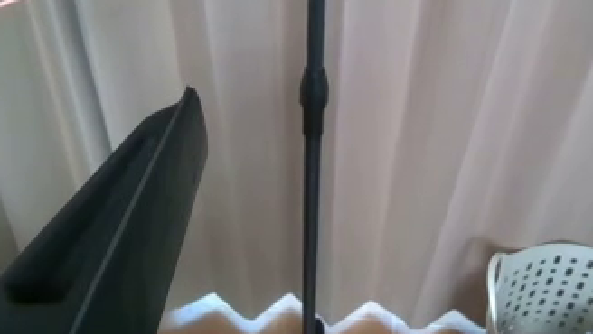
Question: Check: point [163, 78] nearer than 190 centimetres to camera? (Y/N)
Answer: Y

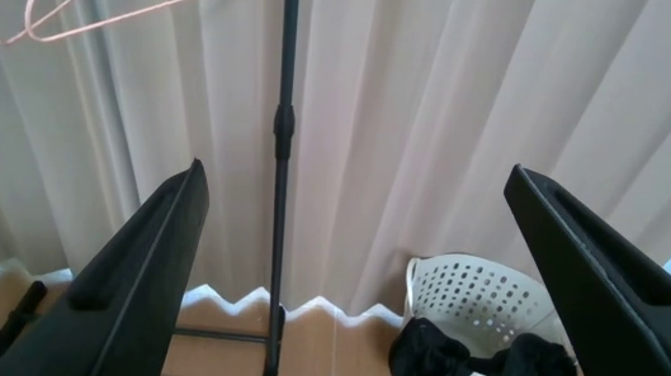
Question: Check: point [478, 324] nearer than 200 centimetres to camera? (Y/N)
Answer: Y

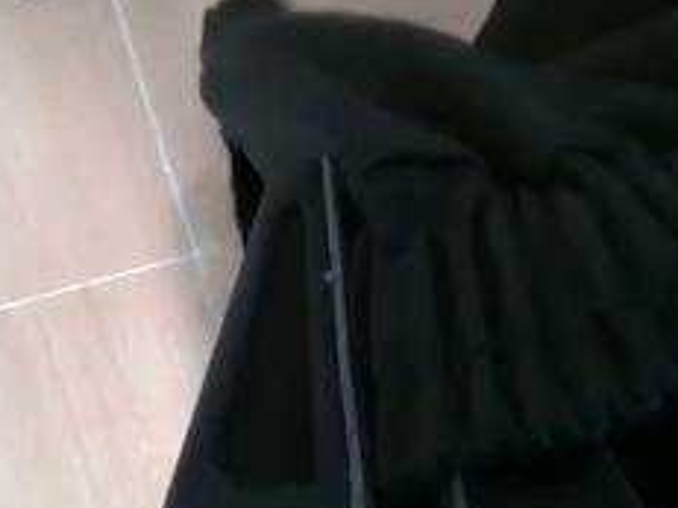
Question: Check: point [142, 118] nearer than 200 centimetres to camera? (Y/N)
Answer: Y

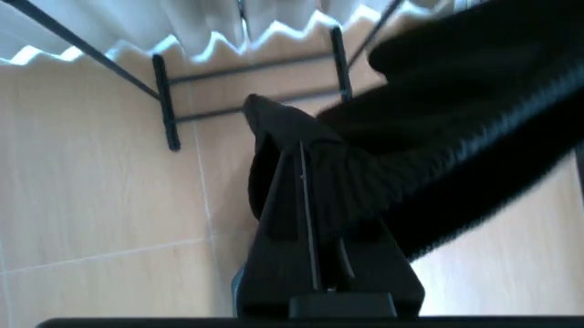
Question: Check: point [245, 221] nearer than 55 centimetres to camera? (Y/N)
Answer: N

